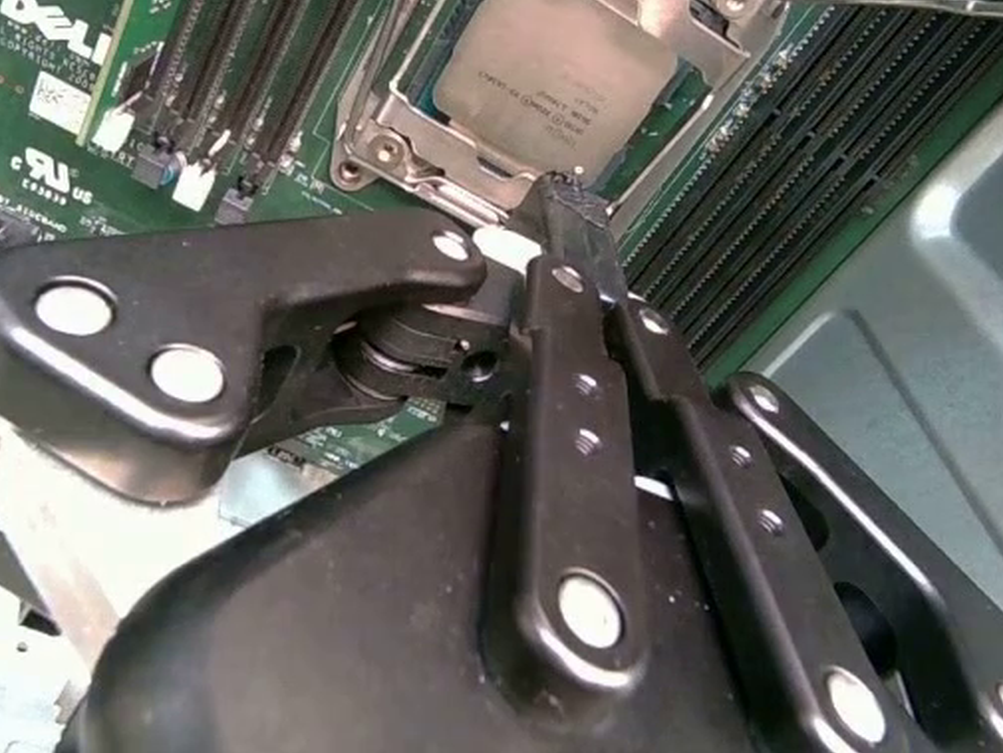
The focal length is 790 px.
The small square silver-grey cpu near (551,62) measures 0.04 metres across.
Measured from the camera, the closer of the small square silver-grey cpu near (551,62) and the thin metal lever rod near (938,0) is the thin metal lever rod.
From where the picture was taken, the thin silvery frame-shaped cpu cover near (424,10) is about 0.17 metres away.
